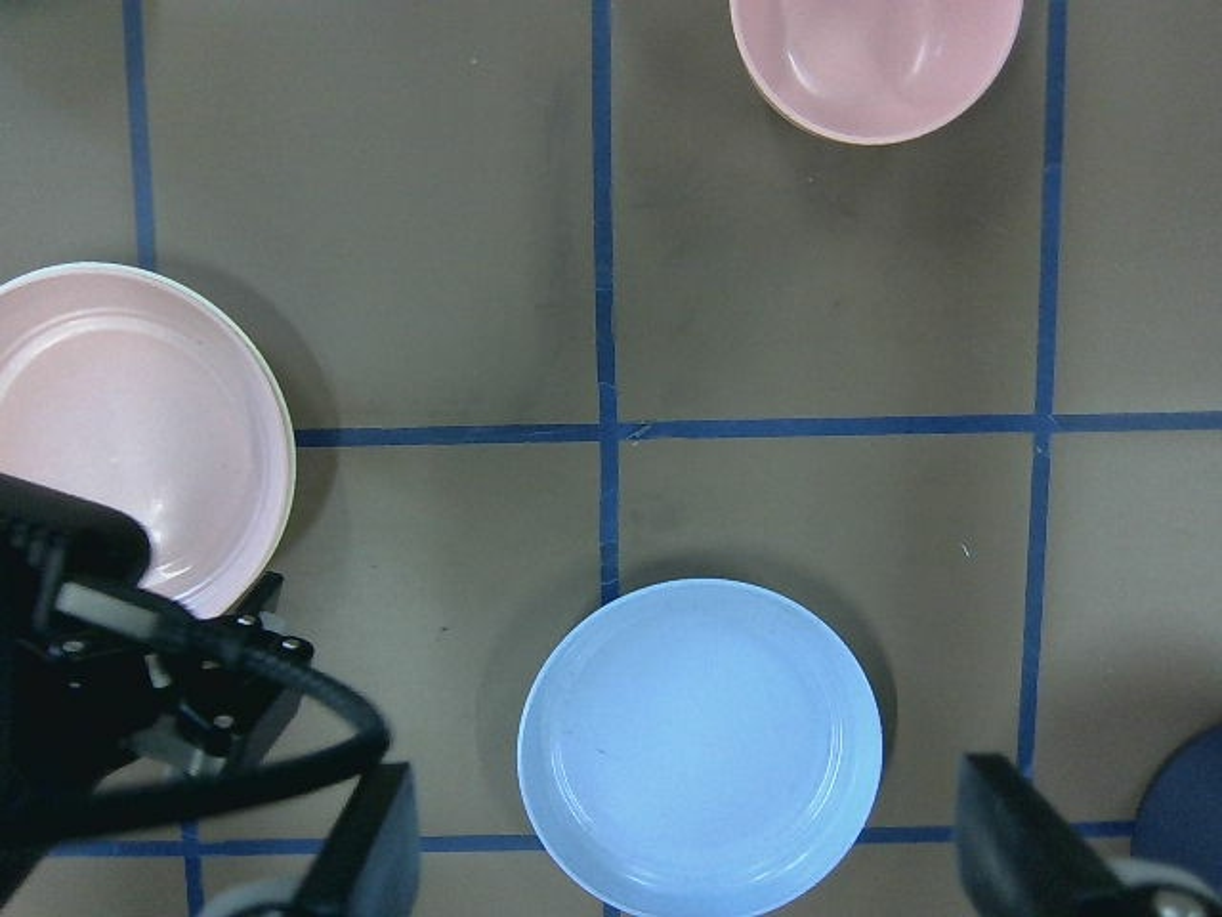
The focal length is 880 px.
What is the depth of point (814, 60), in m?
0.46
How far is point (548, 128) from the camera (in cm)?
46.9
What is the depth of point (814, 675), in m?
0.50
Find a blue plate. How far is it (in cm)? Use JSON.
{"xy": [701, 730], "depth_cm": 50.9}
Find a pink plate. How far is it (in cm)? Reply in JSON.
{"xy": [863, 71], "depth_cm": 46.1}
